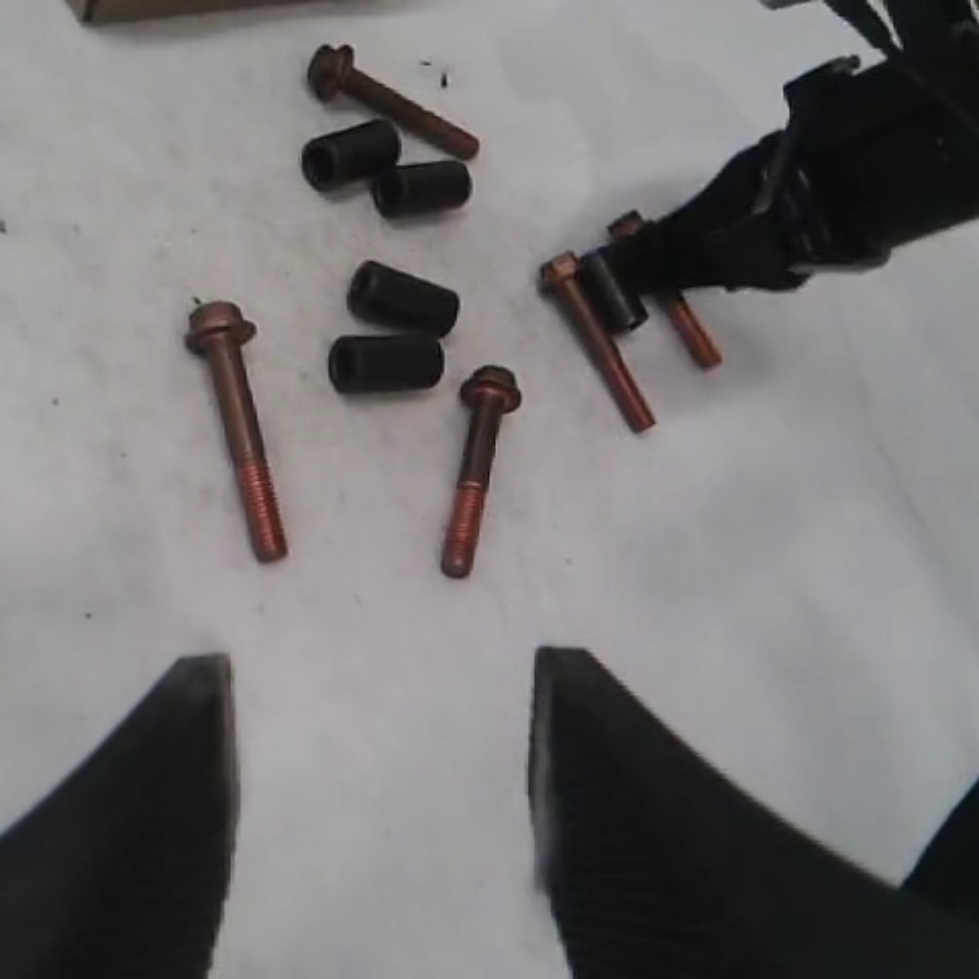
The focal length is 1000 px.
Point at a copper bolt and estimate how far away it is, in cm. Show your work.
Location: (217, 327)
Opposite edges: (210, 302), (284, 533)
Size in pixels = sqrt((284 - 210)**2 + (533 - 302)**2) = 243 px
Physical size ~ 6.7 cm
Depth = focal length * physical size / size in pixels = 1000 * 6.7 / 243 = 27.6 cm
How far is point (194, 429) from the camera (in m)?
0.276
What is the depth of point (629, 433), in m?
0.378
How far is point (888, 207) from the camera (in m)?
0.319
